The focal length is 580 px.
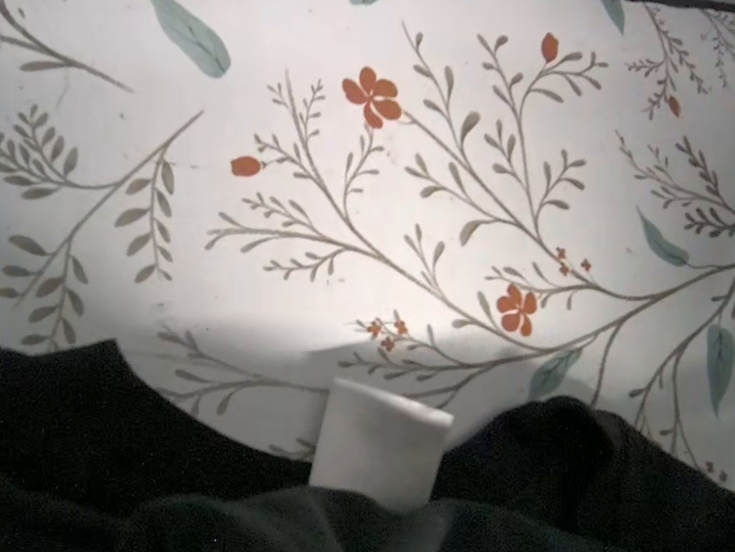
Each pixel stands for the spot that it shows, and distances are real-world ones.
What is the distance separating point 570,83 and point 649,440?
11.8 centimetres

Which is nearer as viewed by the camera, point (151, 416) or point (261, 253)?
point (151, 416)

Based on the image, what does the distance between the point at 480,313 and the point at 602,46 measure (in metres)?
0.118

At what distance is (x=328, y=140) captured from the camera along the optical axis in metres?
0.174

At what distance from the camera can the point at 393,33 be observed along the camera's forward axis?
7.71 inches

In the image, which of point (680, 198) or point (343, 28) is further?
point (680, 198)

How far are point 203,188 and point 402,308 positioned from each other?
6.5cm

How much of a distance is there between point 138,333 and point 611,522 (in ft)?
0.448

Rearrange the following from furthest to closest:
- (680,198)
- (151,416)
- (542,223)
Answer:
(680,198), (542,223), (151,416)

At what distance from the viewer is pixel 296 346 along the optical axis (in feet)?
0.503

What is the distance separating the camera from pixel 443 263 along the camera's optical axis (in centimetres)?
18.5

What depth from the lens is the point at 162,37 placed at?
0.154m

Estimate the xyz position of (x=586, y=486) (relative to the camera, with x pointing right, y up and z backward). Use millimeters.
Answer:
(60, -56, -176)

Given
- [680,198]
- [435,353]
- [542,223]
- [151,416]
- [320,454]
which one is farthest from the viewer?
[680,198]

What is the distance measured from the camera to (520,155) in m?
0.211

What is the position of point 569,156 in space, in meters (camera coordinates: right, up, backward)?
(0.066, 0.037, -0.223)

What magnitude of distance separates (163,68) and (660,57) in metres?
0.198

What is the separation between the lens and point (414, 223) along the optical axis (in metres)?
0.183

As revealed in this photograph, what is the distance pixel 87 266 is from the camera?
13.0cm

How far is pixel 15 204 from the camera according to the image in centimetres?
12.5

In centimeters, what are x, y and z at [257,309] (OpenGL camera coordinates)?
(-3.0, -0.8, -15.0)

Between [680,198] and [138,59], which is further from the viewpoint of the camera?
[680,198]

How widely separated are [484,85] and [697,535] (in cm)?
14.2
